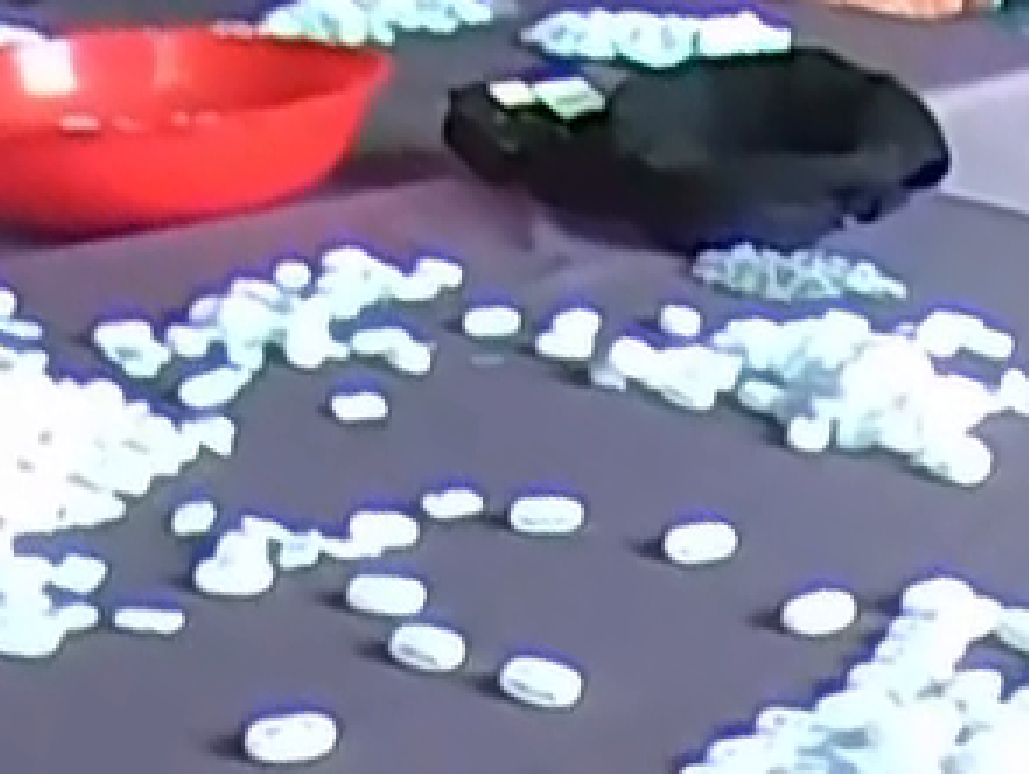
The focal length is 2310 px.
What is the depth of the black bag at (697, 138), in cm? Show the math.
Opposite edges: (468, 170), (941, 126)
True size ≈ 22.5 cm
Apparent size = √((941 - 468)² + (170 - 126)²) = 475 px
Depth = focal length × true size / apparent size = 2310 × 22.5 / 475 = 109.4 cm
